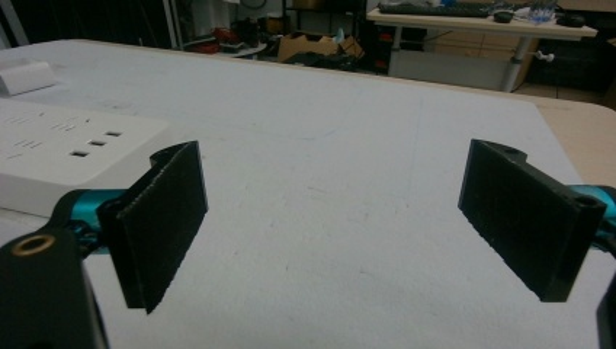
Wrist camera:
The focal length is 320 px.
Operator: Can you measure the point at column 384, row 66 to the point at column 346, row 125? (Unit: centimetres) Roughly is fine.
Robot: 271 centimetres.
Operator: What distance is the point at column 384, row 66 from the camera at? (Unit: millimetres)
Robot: 2777 millimetres.
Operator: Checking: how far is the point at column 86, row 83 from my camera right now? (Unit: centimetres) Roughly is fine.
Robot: 39 centimetres.
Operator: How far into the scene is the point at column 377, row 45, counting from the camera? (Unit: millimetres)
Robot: 2730 millimetres.
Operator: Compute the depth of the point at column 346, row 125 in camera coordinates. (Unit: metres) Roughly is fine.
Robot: 0.30 metres.
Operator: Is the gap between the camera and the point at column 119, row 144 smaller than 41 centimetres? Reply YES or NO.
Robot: YES.
